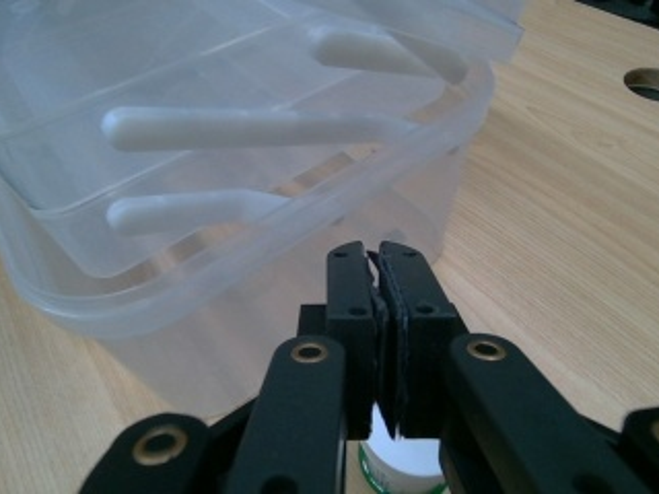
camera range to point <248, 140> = 127mm
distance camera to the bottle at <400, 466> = 137mm
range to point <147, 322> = 125mm
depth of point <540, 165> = 295mm
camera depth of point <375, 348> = 81mm
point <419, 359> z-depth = 78mm
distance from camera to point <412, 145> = 158mm
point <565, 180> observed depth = 285mm
